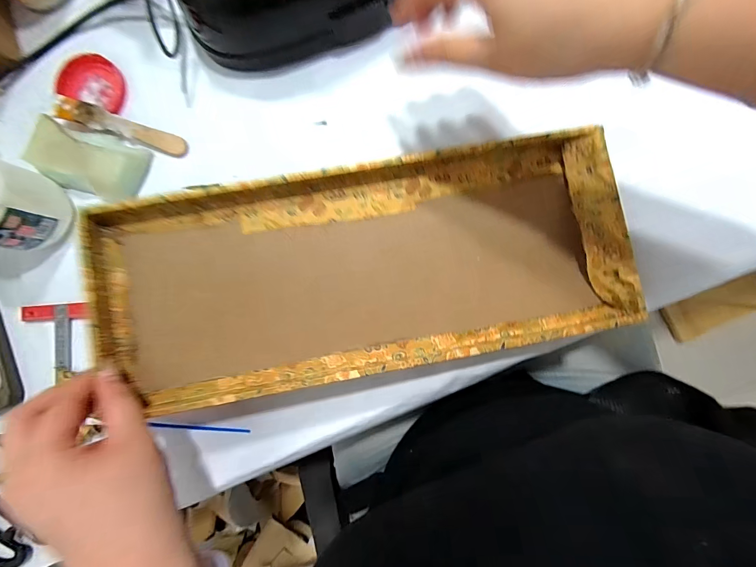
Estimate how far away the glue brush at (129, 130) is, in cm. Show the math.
Edge pixels: (54, 104), (188, 149)
True size across the view ≈ 14.4 cm
Apparent size = √((188 − 54)² + (149 − 104)²) = 141 px
Focal length ≈ 350 px
Depth = focal length × true size ÷ apparent size = 350 × 14.4 ÷ 141 = 35.7 cm
